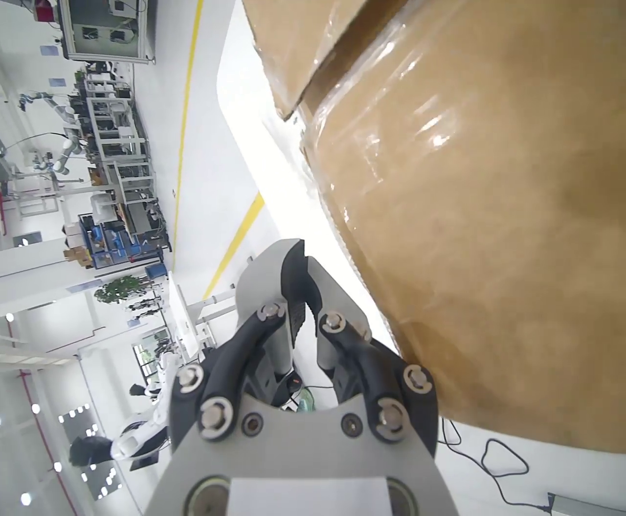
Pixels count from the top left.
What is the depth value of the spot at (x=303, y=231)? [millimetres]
382mm
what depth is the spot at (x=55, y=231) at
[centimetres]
481.5cm
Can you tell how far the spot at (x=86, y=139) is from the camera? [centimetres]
351.0cm
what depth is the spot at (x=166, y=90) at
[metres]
2.441m
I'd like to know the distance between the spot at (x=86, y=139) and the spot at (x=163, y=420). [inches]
178.3in
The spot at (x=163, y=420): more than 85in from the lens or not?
no
